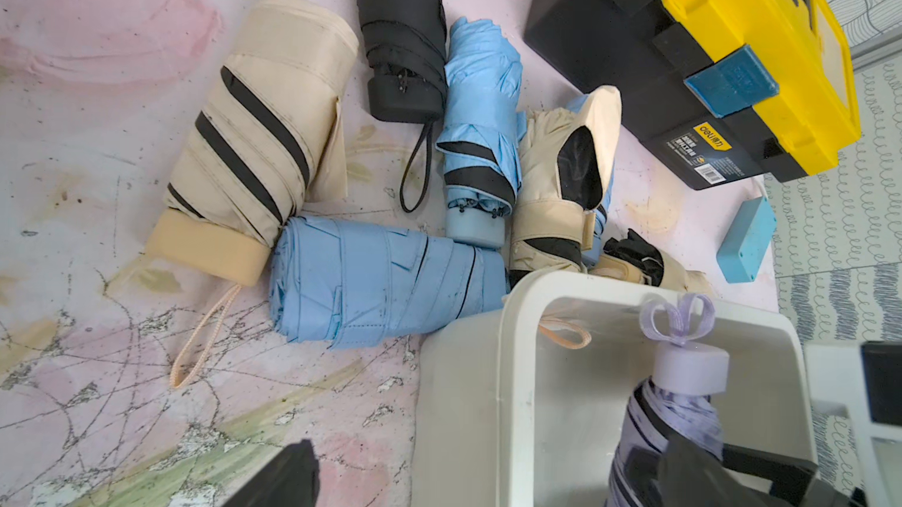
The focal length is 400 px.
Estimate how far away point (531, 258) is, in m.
0.31
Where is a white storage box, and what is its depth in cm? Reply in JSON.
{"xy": [523, 403], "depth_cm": 15.8}
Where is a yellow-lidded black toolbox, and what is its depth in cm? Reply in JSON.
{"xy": [680, 9], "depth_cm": 32.4}
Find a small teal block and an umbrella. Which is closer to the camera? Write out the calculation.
Small teal block: at (750, 232), depth ≈ 57.7 cm
Umbrella: at (476, 143), depth ≈ 29.5 cm
Depths: 29.5 < 57.7
Closer: umbrella
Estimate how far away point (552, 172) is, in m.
0.32
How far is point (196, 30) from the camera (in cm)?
24.7
